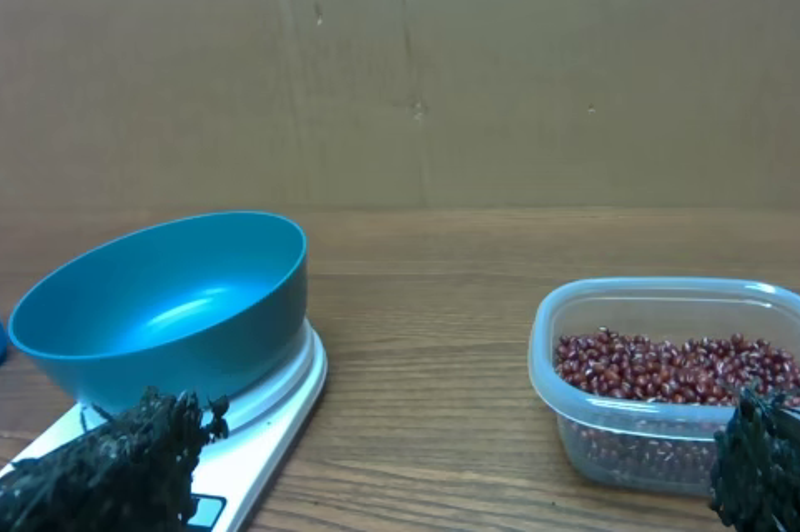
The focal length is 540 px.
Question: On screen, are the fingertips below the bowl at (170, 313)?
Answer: yes

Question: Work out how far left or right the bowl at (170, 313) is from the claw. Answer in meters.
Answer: 0.219 m to the left

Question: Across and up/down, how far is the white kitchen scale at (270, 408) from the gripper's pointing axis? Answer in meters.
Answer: 0.120 m to the left, then 0.162 m down

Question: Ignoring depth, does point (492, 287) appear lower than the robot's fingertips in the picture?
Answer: no

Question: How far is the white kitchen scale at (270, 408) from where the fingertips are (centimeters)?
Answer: around 26.9 cm

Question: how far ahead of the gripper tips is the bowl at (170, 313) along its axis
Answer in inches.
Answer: around 10.2 in

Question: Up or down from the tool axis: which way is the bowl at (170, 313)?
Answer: down

